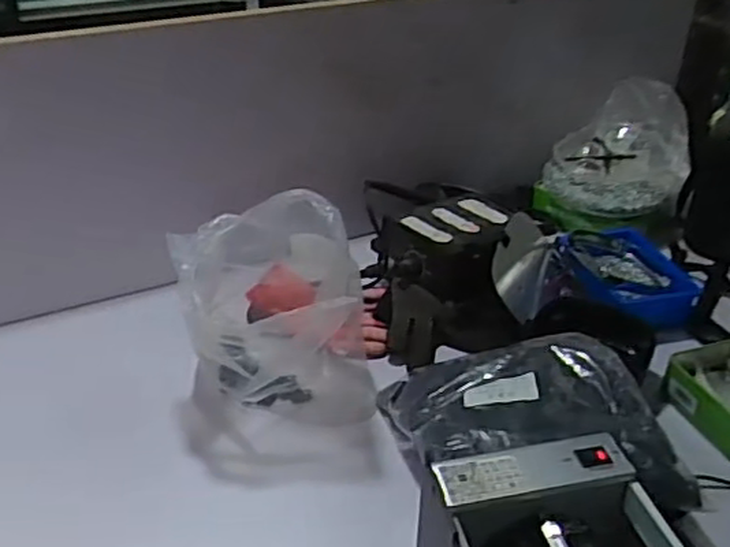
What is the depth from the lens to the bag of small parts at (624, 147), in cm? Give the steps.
Edges: (542, 169), (690, 169)
True span parallel to the image plane ≈ 18.8 cm
Span in pixels = 690 − 542 = 148 px
Focal length ≈ 760 px
Depth = focal length × true span ÷ span in pixels = 760 × 18.8 ÷ 148 = 96.5 cm
